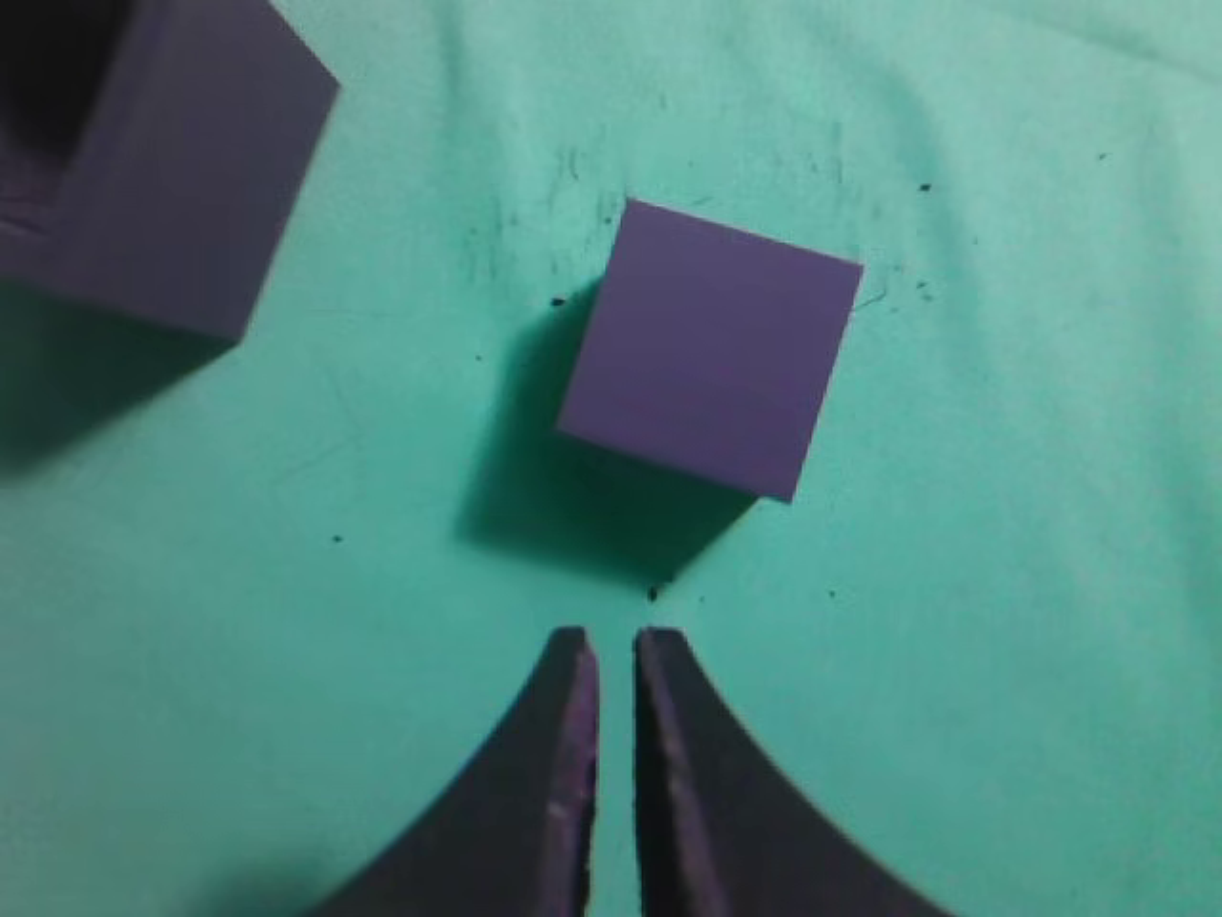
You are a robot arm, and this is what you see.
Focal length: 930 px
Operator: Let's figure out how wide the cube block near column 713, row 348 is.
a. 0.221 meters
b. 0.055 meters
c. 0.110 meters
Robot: b
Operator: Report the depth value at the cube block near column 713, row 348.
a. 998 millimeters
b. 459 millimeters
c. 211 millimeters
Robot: c
